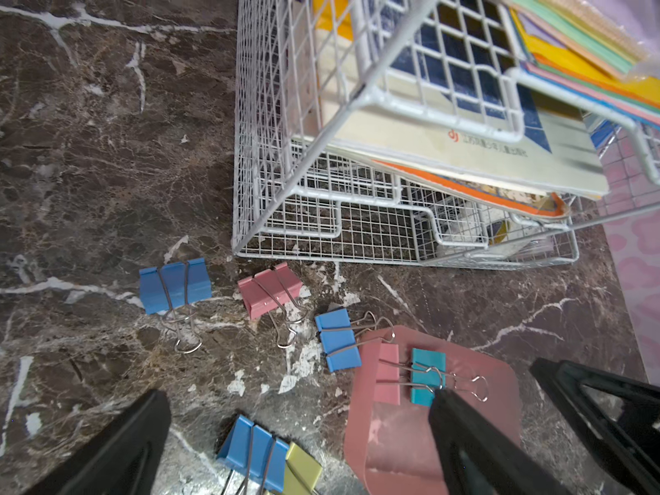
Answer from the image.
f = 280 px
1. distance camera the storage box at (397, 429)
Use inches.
11.2
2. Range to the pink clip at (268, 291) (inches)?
9.1
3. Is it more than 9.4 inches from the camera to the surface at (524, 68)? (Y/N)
N
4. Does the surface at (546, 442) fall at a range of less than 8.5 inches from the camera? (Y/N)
N
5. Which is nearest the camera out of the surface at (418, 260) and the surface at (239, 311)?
surface at (239, 311)
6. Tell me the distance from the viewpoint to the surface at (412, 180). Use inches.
6.2
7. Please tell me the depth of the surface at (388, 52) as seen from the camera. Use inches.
2.5
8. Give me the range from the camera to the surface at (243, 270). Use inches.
9.8
